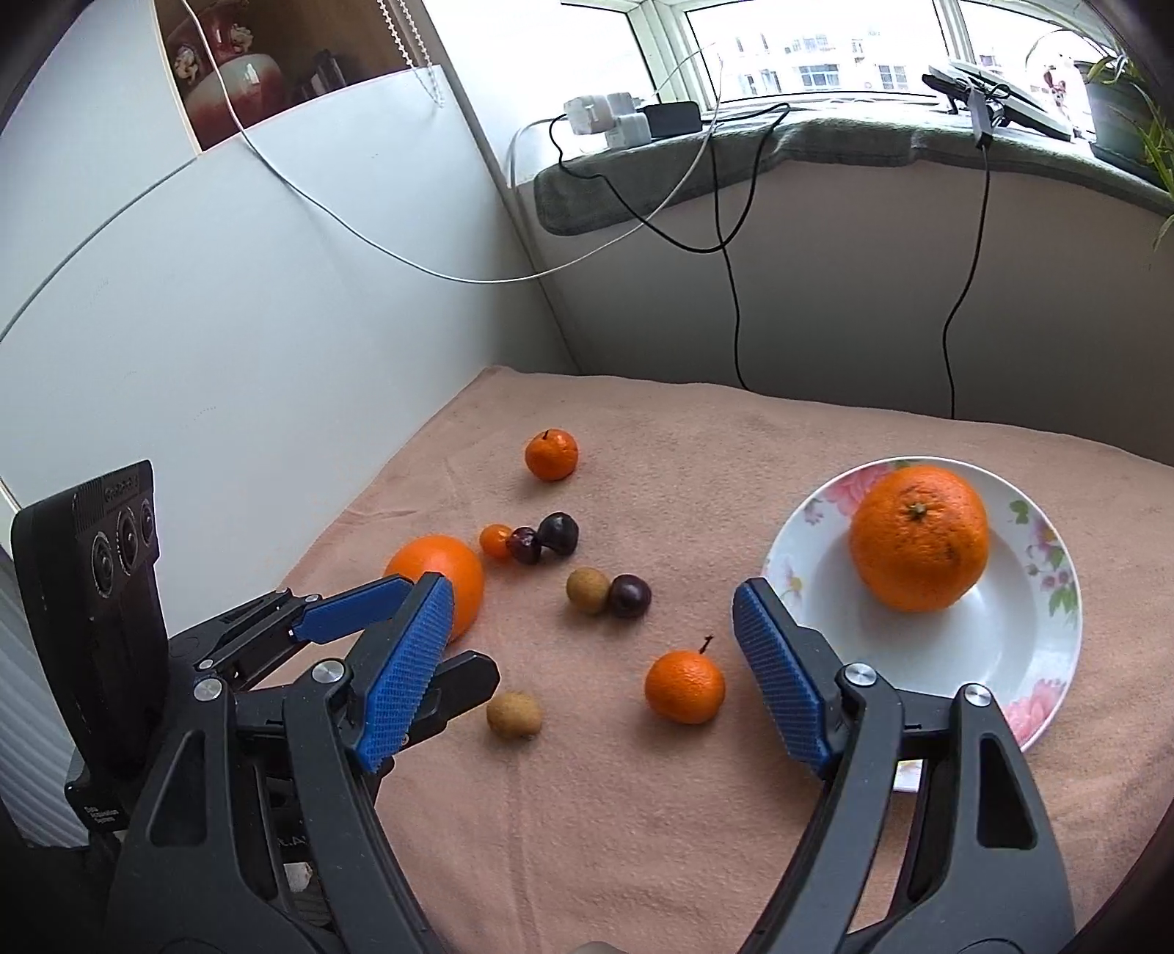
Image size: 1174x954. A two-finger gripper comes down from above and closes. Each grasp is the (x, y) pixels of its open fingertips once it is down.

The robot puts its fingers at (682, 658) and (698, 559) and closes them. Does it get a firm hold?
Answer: No

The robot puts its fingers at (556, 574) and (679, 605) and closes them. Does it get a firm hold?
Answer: Yes

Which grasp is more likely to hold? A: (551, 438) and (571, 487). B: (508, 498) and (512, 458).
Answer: A

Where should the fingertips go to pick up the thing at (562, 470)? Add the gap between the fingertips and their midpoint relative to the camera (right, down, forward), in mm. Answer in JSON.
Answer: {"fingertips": [[508, 487], [604, 436]], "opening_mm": 85, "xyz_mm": [-27, -1, 350]}

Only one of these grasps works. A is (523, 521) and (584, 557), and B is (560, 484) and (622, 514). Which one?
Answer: A

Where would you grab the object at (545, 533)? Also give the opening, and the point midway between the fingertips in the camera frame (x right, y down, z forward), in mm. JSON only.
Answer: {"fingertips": [[522, 572], [532, 524]], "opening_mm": 41, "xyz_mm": [-43, 56, 299]}

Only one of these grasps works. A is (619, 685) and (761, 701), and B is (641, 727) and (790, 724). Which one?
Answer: A

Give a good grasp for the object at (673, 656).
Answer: [[633, 720], [740, 666]]

